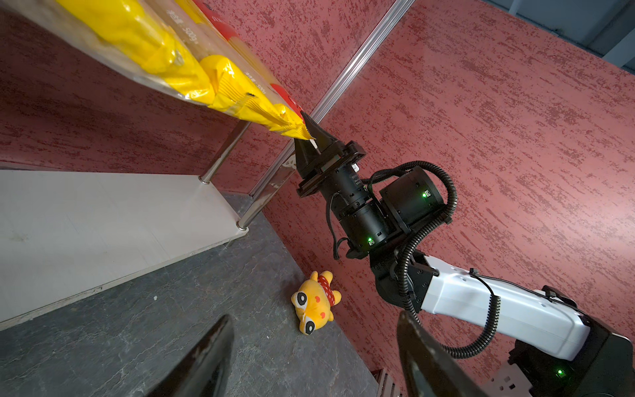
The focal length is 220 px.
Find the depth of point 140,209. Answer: 40.2 centimetres
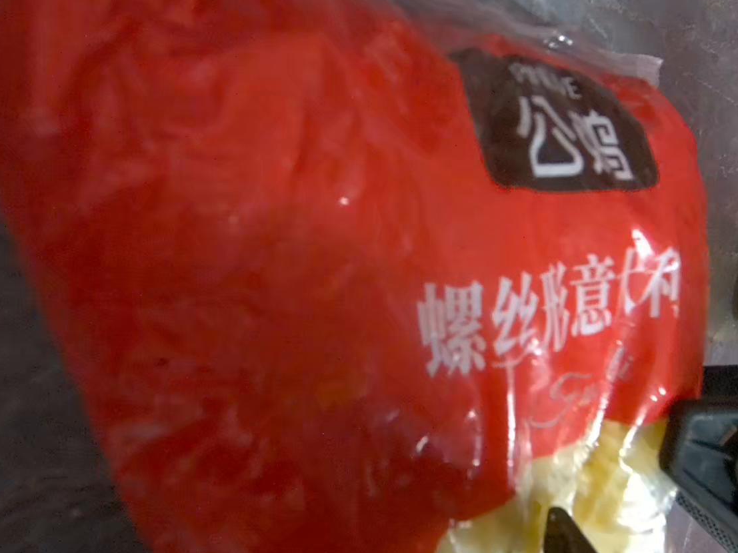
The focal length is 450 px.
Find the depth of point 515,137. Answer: 7.8 centimetres
